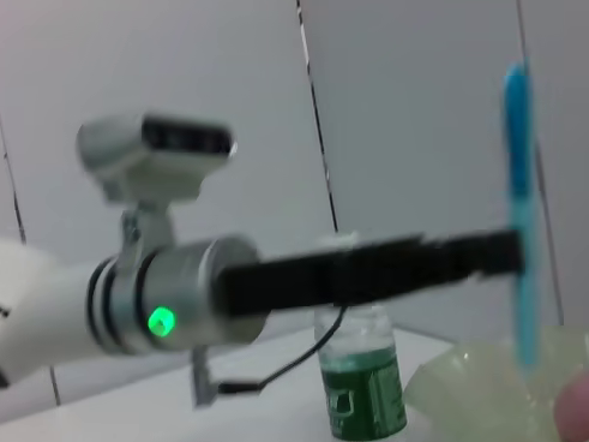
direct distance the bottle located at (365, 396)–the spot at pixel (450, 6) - 0.396m
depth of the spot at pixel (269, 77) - 0.968m
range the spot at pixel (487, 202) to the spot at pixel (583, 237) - 0.117m
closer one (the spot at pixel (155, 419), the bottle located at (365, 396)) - the bottle located at (365, 396)
